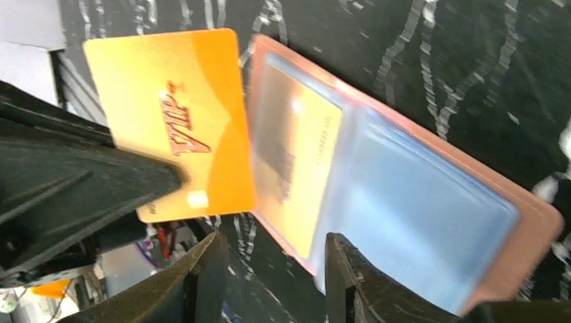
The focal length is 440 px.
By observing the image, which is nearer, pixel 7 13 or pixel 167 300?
pixel 167 300

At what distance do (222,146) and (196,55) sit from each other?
0.127 ft

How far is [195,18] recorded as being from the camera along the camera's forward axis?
27.9 cm

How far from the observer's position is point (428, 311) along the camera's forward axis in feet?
0.247

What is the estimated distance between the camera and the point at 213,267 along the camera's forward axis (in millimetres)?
121

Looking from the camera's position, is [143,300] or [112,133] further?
[112,133]

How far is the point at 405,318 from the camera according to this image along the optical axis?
0.236ft

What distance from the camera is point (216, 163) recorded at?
0.187 m

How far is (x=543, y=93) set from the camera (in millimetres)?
124

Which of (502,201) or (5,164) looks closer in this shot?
(502,201)

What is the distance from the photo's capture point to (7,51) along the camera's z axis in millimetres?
581

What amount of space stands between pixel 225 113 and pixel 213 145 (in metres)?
0.015

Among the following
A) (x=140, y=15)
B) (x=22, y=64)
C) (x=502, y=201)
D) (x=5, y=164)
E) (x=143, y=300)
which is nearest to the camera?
(x=143, y=300)

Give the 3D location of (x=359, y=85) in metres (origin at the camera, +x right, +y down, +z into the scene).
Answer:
(0.030, -0.031, 0.181)

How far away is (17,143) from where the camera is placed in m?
0.159

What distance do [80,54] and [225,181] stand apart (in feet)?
1.351

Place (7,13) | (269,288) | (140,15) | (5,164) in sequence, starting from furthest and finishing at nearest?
(7,13), (140,15), (269,288), (5,164)

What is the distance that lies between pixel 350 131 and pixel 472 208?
58mm

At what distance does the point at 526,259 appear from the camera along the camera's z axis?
13.4cm

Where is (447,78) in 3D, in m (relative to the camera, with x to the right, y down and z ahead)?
(0.055, -0.028, 0.148)

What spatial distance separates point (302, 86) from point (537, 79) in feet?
0.321

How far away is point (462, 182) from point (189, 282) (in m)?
0.097

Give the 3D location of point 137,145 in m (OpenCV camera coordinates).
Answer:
(-0.060, -0.006, 0.178)
